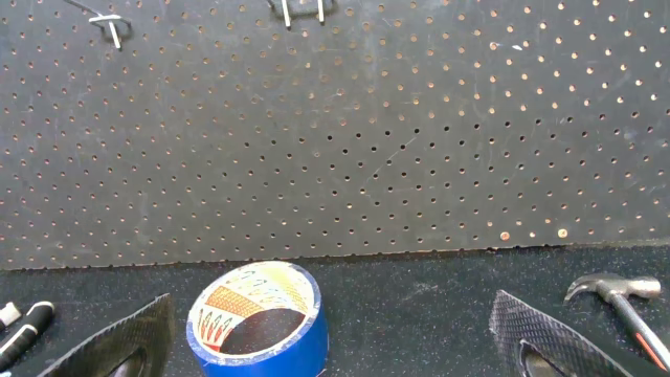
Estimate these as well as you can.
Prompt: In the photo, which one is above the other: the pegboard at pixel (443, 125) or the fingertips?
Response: the pegboard at pixel (443, 125)

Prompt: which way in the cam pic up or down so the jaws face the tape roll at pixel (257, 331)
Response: down

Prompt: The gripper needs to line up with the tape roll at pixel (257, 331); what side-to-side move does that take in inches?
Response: left: 2.5

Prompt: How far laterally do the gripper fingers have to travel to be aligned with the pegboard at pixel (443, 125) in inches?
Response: right: 3.6

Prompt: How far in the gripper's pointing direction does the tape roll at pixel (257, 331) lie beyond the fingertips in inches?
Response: 4.5

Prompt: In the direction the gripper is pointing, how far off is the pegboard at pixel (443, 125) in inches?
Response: 8.6

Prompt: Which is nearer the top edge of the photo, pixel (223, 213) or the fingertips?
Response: pixel (223, 213)

